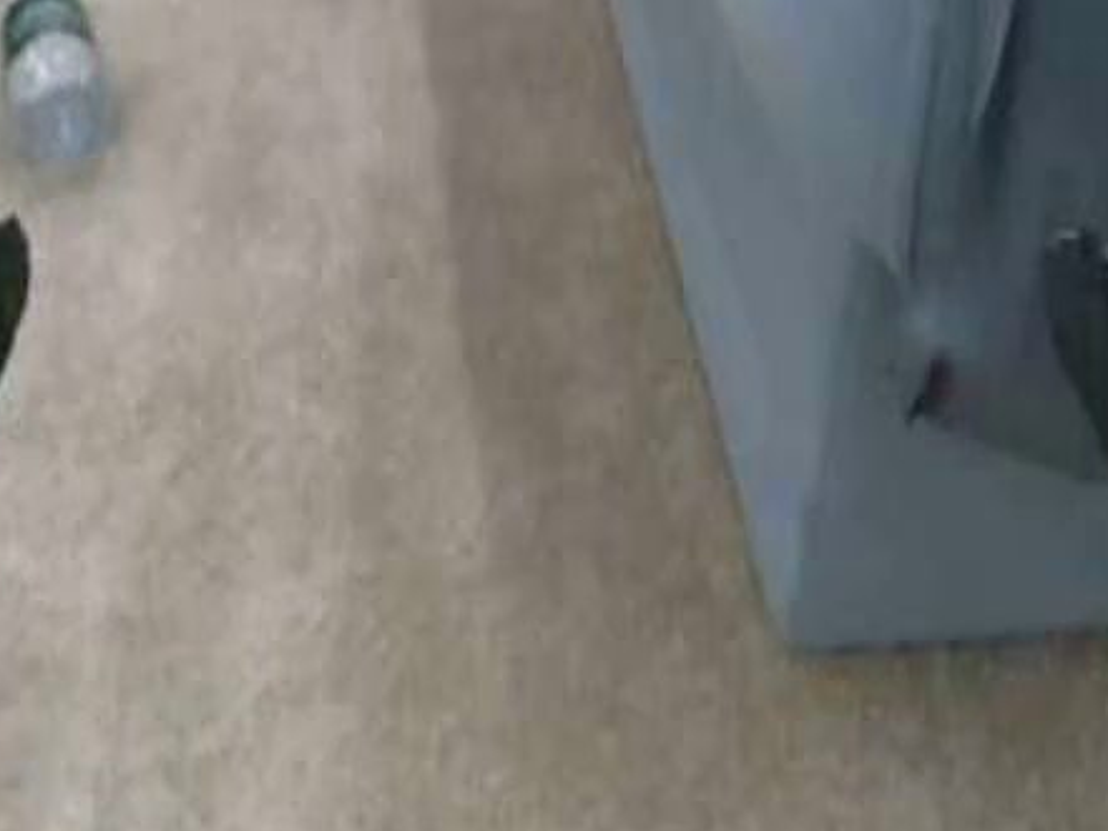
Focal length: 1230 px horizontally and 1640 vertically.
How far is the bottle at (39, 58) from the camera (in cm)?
67.9
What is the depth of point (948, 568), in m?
0.49
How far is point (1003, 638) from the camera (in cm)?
52.2
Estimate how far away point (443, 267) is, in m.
0.68
